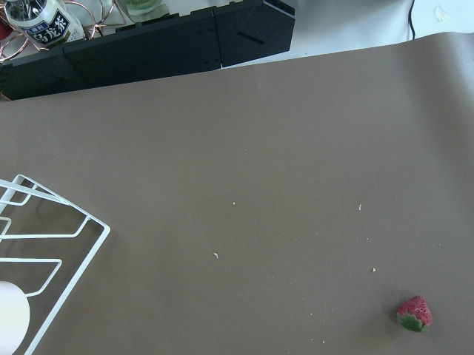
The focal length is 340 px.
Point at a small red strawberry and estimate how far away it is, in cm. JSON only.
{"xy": [413, 314], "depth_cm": 34.6}
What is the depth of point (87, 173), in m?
0.419
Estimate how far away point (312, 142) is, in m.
0.418
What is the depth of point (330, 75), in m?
0.436
